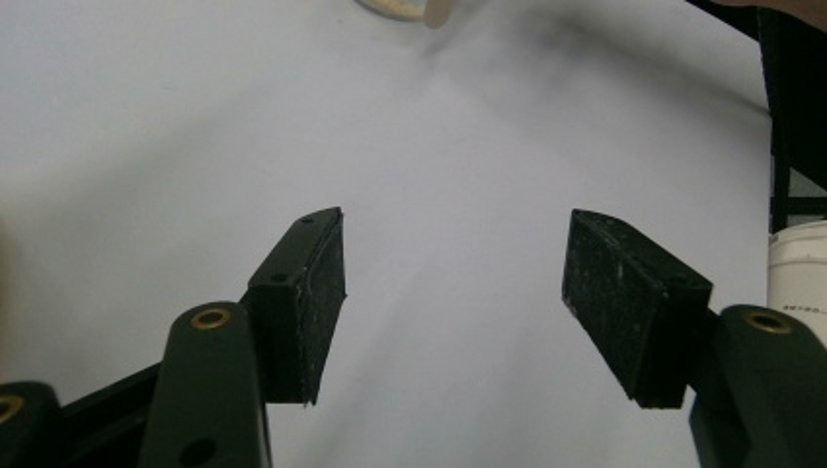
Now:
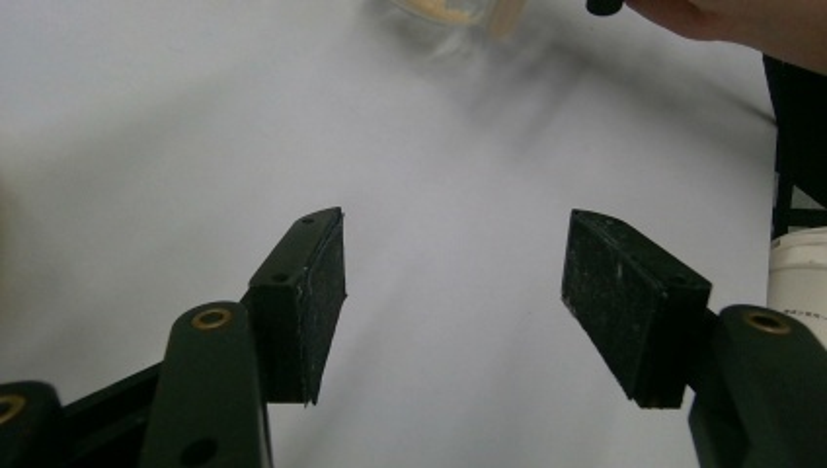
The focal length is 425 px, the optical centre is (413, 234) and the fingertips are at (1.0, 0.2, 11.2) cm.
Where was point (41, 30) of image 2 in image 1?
[40, 78]
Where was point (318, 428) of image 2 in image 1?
[331, 431]
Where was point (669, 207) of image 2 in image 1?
[665, 207]
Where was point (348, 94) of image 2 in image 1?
[344, 109]
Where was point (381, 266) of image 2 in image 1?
[381, 271]
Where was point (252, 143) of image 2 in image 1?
[248, 164]
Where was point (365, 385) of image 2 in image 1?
[372, 387]
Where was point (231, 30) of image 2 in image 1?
[225, 61]
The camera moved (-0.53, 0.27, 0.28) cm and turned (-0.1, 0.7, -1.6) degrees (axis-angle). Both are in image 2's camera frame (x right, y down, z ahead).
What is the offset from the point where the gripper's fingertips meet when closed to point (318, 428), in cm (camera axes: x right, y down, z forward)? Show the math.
Match in image 1: (331, 431)
Lens distortion: small
Corrected for the turn = (331, 431) rotated by (0.1, -0.7, 1.6) degrees = (320, 428)
Disparity in x = 320 - 318 = 2 px, too small to triangulate
Depth: about 15.8 cm
Right of the camera = (x - centre x) * depth / focal length = (318 - 413) * 15.8 / 425 = -3.5 cm
Down from the camera = (y - centre y) * depth / focal length = (428 - 234) * 15.8 / 425 = 7.2 cm
From the fingertips = (right, down, depth) - fingertips = (-3.5, 7.2, 15.8) - (1.0, 0.2, 11.2) = (-4.5, 7.0, 4.6) cm
If I closed now, would that point be between the fingertips? no
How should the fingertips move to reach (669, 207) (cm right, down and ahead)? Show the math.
Match in image 1: (665, 207)
Lens distortion: small, but the shift is too small to rely on once the turn is undone
Depth: about 27.2 cm
Right of the camera: about 16.6 cm
Down from the camera: about -1.7 cm
From the fingertips = (right, down, depth) - fingertips = (16.6, -1.7, 27.2) - (1.0, 0.2, 11.2) = (15.6, -1.9, 16.0) cm
If I closed now, would that point be between the fingertips? no
